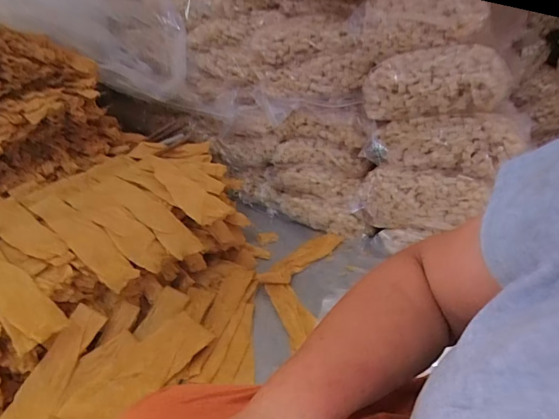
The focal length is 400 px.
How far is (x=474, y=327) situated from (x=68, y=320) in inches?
32.79

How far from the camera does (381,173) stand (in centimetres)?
116.1

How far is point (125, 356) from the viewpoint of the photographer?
905 millimetres

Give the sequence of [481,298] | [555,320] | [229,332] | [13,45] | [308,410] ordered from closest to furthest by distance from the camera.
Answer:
[555,320]
[308,410]
[481,298]
[229,332]
[13,45]

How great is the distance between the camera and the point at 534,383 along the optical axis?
0.644ft

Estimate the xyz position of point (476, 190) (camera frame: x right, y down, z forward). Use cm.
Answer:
(49.6, -4.8, 100.1)

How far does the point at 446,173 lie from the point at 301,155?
494 mm

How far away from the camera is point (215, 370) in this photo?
901 mm

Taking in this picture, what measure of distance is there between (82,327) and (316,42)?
1044 mm

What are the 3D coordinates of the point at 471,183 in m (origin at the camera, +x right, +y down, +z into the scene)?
(0.487, -0.066, 1.007)

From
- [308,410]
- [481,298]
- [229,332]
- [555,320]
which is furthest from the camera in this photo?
[229,332]

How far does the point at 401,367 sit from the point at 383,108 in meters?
0.915

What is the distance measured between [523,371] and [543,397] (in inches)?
0.55

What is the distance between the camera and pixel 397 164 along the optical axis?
112.2 cm

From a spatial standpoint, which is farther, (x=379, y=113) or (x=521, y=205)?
(x=379, y=113)

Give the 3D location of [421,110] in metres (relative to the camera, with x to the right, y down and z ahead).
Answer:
(0.375, -0.262, 1.054)

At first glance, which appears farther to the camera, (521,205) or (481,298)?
(481,298)

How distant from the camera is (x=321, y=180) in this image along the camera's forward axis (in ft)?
4.501

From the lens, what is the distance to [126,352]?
91.3cm

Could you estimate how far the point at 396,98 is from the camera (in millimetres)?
1082

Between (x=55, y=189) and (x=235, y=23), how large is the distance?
2.756 ft

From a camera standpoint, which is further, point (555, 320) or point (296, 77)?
point (296, 77)

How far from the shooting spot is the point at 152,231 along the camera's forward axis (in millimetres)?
978
